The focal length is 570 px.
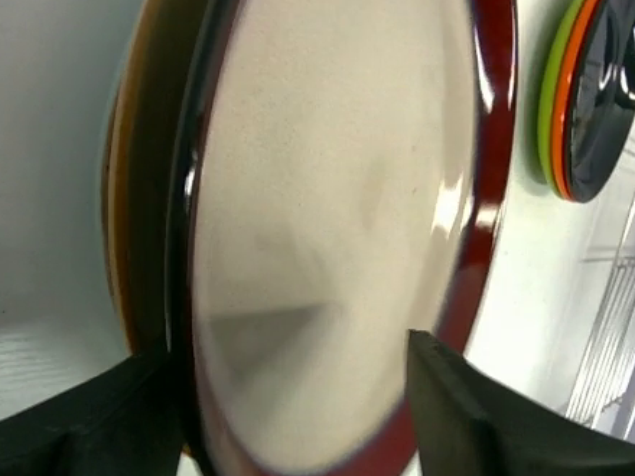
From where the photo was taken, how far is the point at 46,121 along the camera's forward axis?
14.0cm

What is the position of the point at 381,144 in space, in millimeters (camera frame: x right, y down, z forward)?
(24, -34, 211)

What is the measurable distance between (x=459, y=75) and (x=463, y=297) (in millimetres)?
100

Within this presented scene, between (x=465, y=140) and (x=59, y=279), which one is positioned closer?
(x=59, y=279)

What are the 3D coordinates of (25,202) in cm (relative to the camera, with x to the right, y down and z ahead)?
(-7.3, -0.9, 14.1)

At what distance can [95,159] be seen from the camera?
15.2 centimetres

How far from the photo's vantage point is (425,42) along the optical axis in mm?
212

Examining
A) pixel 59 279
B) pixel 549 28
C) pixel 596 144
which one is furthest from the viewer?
pixel 596 144

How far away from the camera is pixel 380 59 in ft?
0.644

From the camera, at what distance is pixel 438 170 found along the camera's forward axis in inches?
9.61

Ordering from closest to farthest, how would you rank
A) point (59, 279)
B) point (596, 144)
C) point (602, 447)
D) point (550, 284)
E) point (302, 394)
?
1. point (602, 447)
2. point (59, 279)
3. point (302, 394)
4. point (596, 144)
5. point (550, 284)

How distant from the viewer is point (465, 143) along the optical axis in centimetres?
25.0

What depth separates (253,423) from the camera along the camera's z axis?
17.0 centimetres

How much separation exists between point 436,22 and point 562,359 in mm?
454

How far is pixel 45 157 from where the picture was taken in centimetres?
14.2

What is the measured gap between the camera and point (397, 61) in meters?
0.204

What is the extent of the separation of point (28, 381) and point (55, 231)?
0.141 feet

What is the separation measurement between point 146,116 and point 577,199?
345mm

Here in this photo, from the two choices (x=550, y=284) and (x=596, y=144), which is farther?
(x=550, y=284)

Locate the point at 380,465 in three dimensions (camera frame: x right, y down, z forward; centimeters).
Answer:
(2.4, 8.6, 20.7)

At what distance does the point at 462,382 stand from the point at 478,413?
15mm

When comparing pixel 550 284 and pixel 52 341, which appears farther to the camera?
pixel 550 284

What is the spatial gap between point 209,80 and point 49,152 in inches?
2.59
